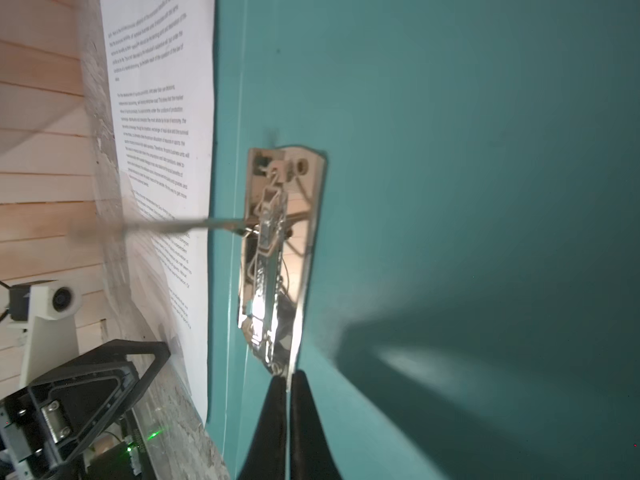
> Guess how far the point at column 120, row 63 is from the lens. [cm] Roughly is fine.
about 22 cm
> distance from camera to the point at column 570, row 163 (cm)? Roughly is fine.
about 6 cm
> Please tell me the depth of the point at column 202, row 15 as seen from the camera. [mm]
about 123 mm
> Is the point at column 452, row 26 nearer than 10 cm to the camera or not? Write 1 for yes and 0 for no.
1
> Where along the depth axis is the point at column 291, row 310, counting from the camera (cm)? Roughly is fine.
about 11 cm
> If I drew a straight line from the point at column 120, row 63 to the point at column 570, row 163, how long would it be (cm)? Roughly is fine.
about 32 cm
